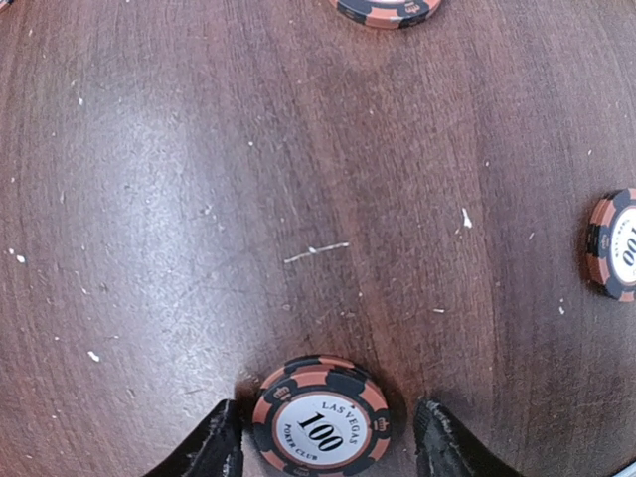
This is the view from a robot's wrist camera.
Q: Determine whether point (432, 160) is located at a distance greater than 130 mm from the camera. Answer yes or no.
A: no
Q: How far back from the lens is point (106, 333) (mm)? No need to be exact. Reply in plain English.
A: From where the picture was taken, point (106, 333) is about 95 mm away.
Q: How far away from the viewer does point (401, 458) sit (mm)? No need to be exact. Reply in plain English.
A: Seen from the camera, point (401, 458) lies at a depth of 94 mm.
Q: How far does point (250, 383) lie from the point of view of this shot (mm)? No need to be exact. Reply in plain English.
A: The distance between the lens and point (250, 383) is 94 mm.
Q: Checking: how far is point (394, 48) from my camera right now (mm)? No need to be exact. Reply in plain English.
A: In this image, the depth of point (394, 48) is roughly 90 mm.
